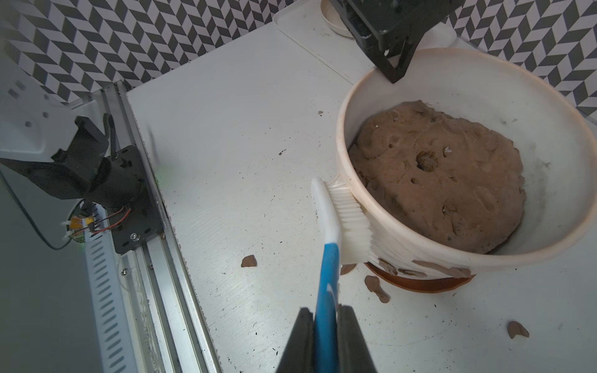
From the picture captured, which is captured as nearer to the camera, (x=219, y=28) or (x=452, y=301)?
(x=452, y=301)

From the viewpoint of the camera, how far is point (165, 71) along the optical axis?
19.72 inches

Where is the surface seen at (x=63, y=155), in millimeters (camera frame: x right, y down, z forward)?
(-287, -41, 243)

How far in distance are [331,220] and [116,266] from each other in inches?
14.61

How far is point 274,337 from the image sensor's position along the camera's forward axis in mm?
268

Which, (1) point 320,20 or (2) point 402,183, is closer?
(2) point 402,183

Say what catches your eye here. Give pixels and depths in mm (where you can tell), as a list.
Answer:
- orange-brown saucer [419, 284]
- white-bristled brush [328, 273]: 93 mm
- bristles [351, 219]: 130 mm
- brown soil mound [436, 174]: 195 mm

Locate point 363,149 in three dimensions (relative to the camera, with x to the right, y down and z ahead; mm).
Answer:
(57, -43, 219)

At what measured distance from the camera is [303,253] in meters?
0.31

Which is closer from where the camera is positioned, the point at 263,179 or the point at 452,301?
the point at 452,301

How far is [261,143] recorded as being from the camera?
0.39 metres

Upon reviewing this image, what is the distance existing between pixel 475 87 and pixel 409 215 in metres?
0.15

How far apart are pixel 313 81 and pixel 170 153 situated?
1.023ft

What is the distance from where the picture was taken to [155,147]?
0.40 metres

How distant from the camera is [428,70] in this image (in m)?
0.22

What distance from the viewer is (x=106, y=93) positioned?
0.46 meters

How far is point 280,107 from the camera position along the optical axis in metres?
0.42

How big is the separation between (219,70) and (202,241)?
36.5cm
